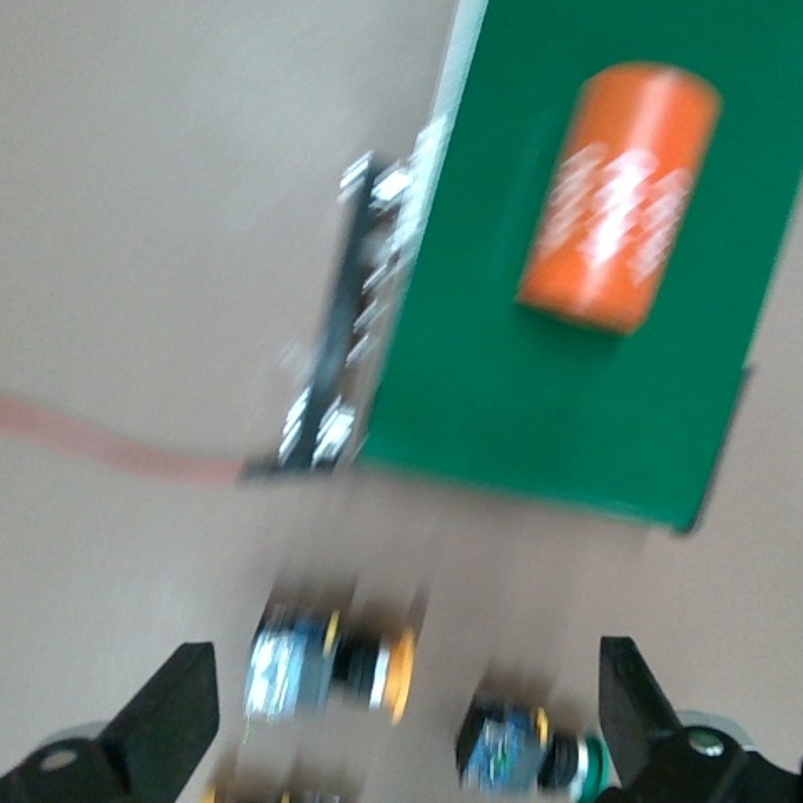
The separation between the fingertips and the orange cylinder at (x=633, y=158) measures 17.5 centimetres.
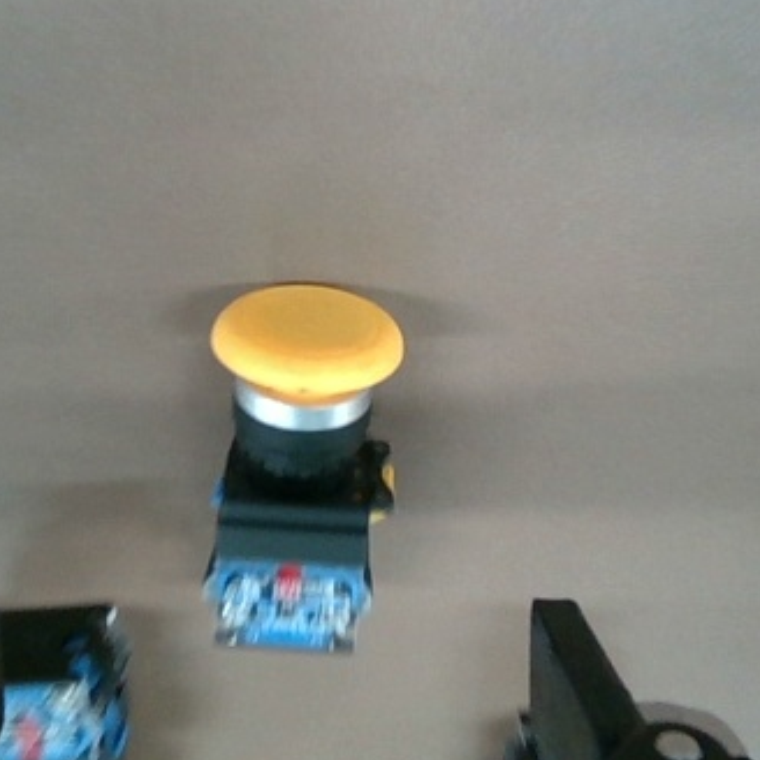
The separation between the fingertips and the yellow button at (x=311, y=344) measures 5.3 centimetres.
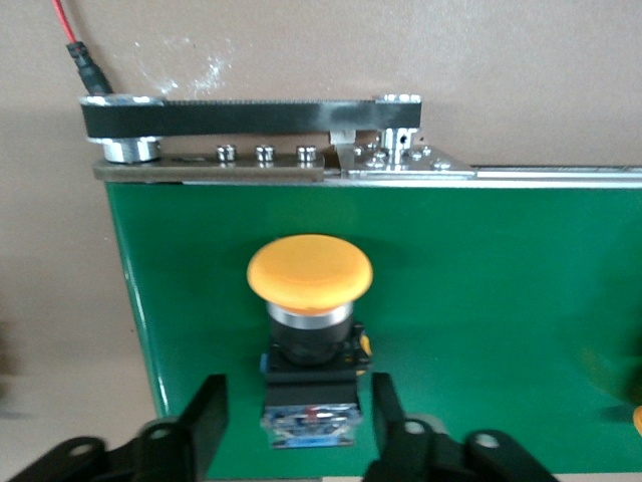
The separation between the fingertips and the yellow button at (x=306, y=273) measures 6.3 centimetres.
